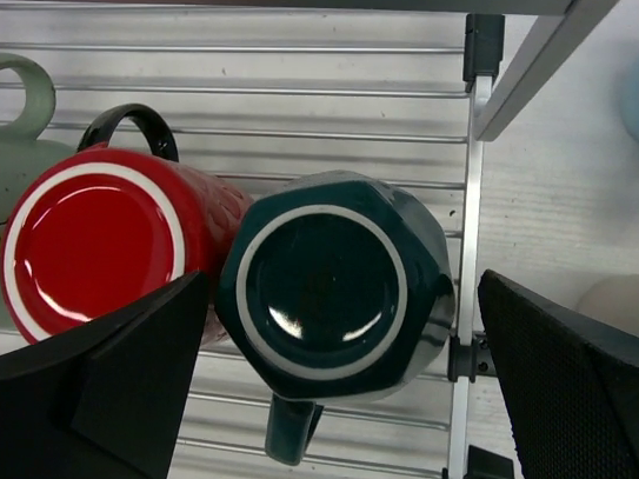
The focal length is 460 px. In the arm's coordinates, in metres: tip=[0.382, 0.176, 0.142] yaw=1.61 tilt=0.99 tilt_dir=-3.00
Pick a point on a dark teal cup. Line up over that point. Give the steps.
Dark teal cup: at (337, 304)
Going straight down, the gripper lands at: (340, 276)
Error right in the image ≈ 0.003 m
Error up in the image ≈ -0.007 m
Image right, in the arm's axes = (cos(yaw), sin(yaw)) = (cos(1.61), sin(1.61)) = (-0.039, 0.999)
Image up, in the arm's axes = (-sin(yaw), cos(yaw)) = (-0.999, -0.039)
Move = error right × image right + error up × image up = 0.003 × (-0.039, 0.999) + (-0.007) × (-0.999, -0.039) = (0.007, 0.003) m
New position = tip + move = (0.382, 0.176) + (0.007, 0.003) = (0.389, 0.179) m
Length of the move = √(0.007² + 0.003²) = 0.008 m
Lined up before the move (within 0.02 m)? 0.008 < 0.02, so yes
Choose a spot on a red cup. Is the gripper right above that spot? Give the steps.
Red cup: at (117, 221)
Going straight down, the gripper lands at: (340, 276)
Error right in the image ≈ -0.080 m
Error up in the image ≈ 0.018 m
Image right, in the arm's axes = (cos(yaw), sin(yaw)) = (cos(1.61), sin(1.61)) = (-0.039, 0.999)
Image up, in the arm's axes = (-sin(yaw), cos(yaw)) = (-0.999, -0.039)
Move = error right × image right + error up × image up = -0.080 × (-0.039, 0.999) + 0.018 × (-0.999, -0.039) = (-0.015, -0.081) m
New position = tip + move = (0.382, 0.176) + (-0.015, -0.081) = (0.367, 0.095) m
Length of the move = √((-0.015)² + (-0.081)²) = 0.082 m
Lined up (within 0.02 m)? 0.082 ≥ 0.02, so no
